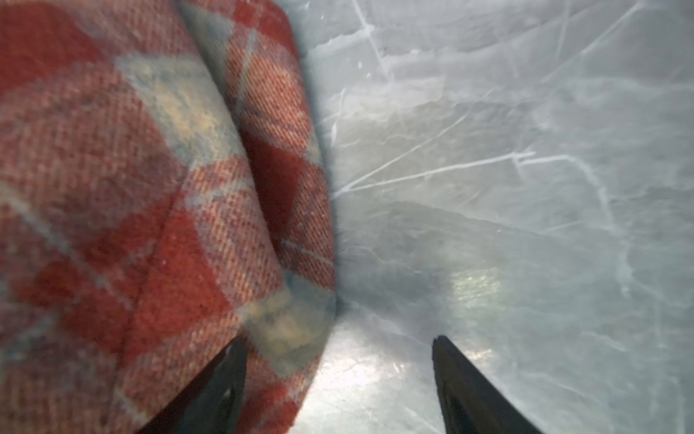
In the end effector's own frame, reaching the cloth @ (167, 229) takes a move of 6 cm to the left, 4 cm up and 2 cm forward.
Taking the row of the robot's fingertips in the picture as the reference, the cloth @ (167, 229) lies above it.
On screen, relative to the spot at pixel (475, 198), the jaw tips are lower.
